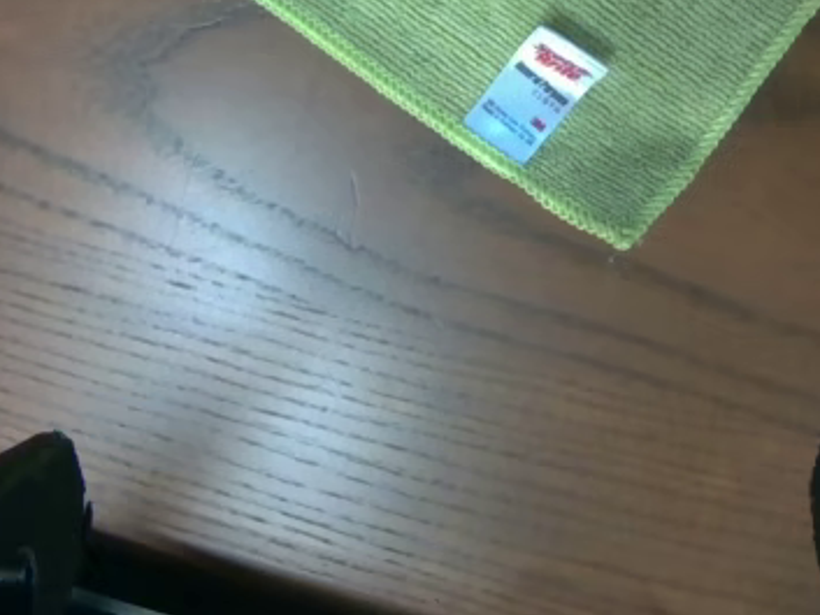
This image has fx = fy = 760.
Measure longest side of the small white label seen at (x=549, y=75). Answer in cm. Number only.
3.4
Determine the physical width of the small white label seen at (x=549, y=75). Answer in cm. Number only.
2.1
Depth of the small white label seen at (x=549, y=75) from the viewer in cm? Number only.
20.4
